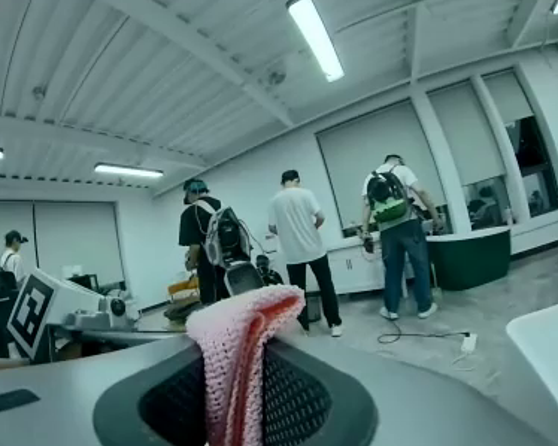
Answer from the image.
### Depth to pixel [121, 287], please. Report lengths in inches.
Roughly 148.2 in.

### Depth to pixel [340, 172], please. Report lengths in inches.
Roughly 138.4 in.

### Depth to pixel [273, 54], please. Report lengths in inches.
Roughly 81.5 in.

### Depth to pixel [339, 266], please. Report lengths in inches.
Roughly 117.4 in.

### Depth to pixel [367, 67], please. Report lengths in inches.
Roughly 103.9 in.

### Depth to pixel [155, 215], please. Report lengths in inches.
Roughly 185.8 in.

